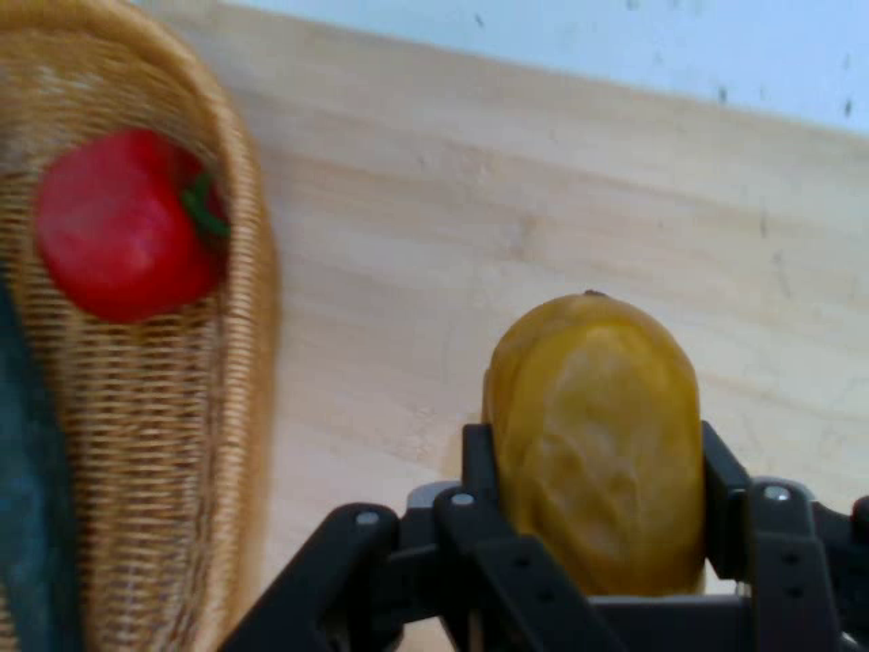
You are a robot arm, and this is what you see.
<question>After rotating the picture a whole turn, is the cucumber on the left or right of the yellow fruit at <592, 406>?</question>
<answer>left</answer>
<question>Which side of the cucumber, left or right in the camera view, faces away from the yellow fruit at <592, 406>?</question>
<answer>left</answer>
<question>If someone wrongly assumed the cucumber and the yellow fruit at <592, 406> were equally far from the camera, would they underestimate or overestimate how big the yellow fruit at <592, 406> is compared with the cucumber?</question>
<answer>overestimate</answer>
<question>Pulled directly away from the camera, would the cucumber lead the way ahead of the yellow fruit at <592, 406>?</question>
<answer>yes</answer>
